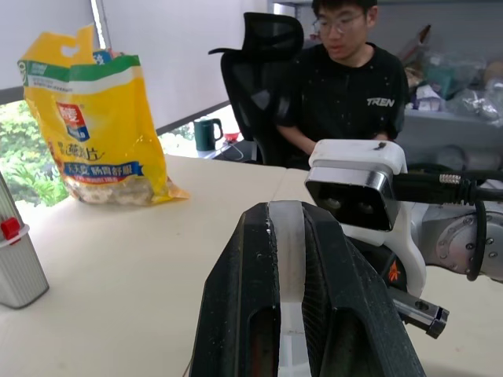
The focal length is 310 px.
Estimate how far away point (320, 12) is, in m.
0.871
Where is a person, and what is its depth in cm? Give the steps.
Position in the image: (345, 71)
Opposite edges: (271, 85), (400, 62)
Size in the image = sqrt((400 - 271)**2 + (85 - 62)**2) = 131 px
Actual size ~ 41.1 cm
Distance = focal length * actual size / size in the image = 310 * 41.1 / 131 = 97.3 cm
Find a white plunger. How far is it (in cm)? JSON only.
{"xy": [284, 259], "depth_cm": 8.2}
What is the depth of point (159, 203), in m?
0.570
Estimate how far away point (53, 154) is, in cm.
51.6
